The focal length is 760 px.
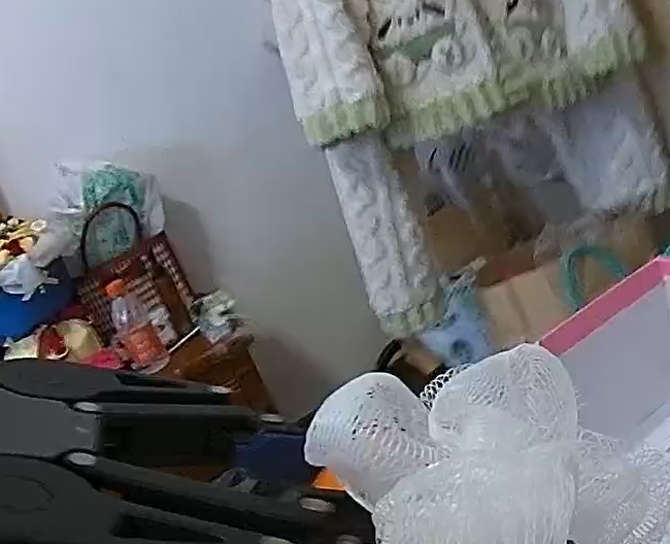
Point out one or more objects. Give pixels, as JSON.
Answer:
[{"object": "white mesh bath puff", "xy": [477, 503]}]

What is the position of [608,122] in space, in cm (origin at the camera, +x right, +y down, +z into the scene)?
(46.3, -27.1, 126.0)

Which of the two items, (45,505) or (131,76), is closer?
(45,505)

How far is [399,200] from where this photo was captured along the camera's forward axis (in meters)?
1.187

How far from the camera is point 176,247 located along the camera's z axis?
1.632m

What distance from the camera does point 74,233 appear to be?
142.3cm

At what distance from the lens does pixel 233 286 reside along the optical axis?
66.63 inches

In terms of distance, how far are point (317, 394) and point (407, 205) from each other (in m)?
0.735

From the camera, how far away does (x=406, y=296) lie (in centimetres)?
122.0

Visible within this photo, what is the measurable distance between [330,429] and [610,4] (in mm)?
1133

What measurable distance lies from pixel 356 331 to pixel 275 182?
407 millimetres

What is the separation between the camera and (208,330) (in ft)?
4.577

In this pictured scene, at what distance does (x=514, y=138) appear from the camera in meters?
1.531

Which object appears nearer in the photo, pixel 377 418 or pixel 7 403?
pixel 377 418

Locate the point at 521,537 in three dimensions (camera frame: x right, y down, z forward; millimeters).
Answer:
(30, 43, 117)

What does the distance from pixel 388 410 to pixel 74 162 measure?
1.508m

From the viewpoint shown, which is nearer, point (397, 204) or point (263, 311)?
point (397, 204)

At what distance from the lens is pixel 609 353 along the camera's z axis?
16.04 inches
